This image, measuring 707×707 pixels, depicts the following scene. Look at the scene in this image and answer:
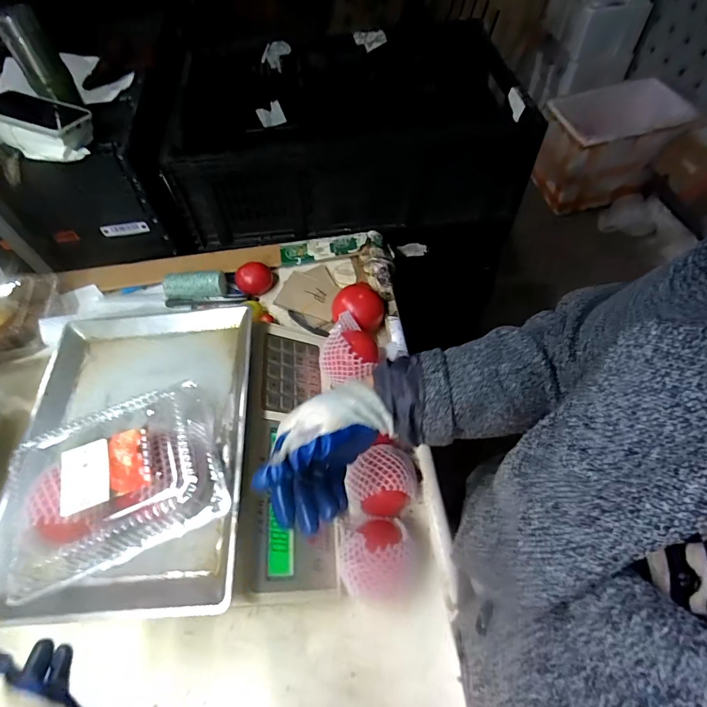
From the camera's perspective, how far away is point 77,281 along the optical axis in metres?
0.740

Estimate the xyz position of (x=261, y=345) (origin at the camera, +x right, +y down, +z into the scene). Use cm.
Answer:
(-12.4, -1.2, 56.3)

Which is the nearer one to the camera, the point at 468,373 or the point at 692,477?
the point at 692,477

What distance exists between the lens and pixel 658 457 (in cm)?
18.8

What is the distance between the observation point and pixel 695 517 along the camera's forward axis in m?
0.163

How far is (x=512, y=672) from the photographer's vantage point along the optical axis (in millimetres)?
237

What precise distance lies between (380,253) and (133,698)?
0.669m

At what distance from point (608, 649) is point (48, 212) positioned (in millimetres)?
850

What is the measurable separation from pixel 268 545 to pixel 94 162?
591 mm

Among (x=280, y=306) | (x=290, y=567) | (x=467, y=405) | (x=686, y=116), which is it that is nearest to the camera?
(x=467, y=405)

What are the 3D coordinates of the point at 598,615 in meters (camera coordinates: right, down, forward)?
(0.106, 0.113, 0.188)

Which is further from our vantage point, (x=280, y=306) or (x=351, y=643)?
(x=280, y=306)

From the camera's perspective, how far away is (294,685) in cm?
46.3

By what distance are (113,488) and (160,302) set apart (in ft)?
1.342

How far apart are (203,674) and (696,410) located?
52.7 centimetres

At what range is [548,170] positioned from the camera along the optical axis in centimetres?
181.0

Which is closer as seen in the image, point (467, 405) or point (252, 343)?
point (467, 405)

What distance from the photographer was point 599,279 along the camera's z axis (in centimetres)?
185.5

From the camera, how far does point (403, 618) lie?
0.494m

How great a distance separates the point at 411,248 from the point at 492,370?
0.496m

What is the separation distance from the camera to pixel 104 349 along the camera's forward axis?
55.7 centimetres

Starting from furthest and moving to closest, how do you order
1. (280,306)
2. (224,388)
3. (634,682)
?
(280,306) > (224,388) > (634,682)

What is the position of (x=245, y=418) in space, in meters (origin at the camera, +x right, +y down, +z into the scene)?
(-0.129, 0.077, 0.503)
